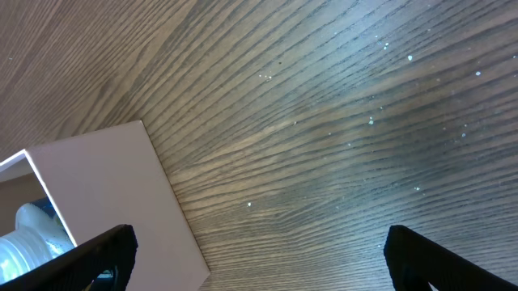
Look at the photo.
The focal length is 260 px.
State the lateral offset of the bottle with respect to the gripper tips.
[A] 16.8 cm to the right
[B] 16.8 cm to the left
[B] 16.8 cm to the left
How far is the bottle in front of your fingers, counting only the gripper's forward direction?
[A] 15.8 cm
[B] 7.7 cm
[B] 7.7 cm
